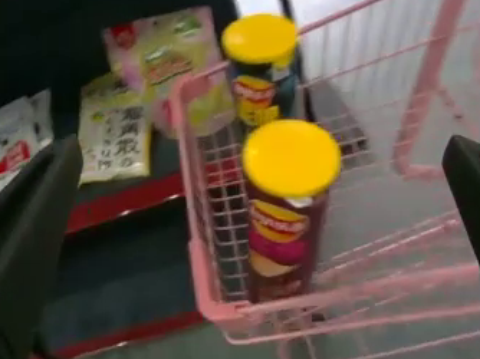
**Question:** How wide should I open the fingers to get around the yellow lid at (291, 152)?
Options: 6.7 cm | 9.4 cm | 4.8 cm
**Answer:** 6.7 cm

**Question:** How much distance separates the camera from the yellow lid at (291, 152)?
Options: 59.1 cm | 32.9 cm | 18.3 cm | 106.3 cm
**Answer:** 32.9 cm

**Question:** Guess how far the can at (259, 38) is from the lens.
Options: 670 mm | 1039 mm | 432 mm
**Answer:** 432 mm

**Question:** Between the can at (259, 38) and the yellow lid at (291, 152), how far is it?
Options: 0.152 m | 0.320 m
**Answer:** 0.152 m

